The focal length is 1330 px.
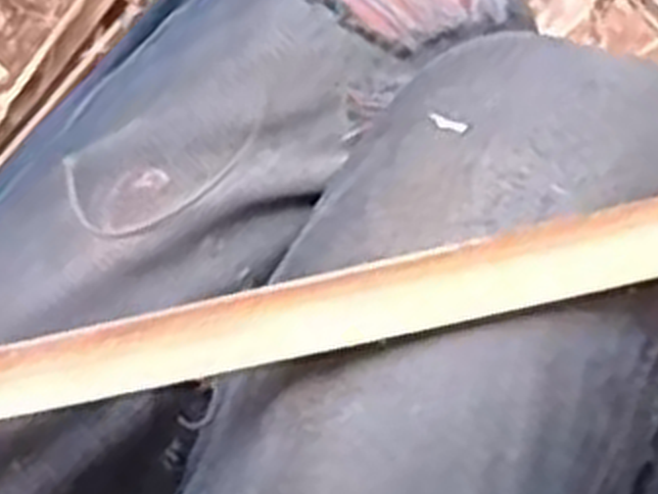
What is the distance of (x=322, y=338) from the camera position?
1.210 feet

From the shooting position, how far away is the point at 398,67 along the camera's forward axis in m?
0.445

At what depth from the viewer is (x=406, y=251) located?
14.80 inches

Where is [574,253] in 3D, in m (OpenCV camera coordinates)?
(0.064, 0.002, 0.359)

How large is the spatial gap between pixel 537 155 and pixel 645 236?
0.037 meters

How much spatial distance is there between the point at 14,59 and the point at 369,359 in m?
0.594

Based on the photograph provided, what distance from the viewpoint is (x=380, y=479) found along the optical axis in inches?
14.42

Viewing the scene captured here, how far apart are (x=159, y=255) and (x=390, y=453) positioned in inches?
4.26

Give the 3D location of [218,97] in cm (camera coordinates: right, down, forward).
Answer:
(-3.7, -5.0, 44.0)

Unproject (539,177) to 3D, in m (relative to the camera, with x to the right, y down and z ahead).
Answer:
(0.056, -0.019, 0.368)

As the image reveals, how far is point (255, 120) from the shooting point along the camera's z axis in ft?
1.423

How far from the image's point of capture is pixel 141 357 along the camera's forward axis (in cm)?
37.7

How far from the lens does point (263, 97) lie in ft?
1.434

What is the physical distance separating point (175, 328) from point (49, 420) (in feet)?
0.254

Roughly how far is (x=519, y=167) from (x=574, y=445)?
0.257 ft

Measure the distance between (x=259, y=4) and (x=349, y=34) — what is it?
34 millimetres

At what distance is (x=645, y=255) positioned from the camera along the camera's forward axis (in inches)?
14.00

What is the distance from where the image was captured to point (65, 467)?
43.2 centimetres
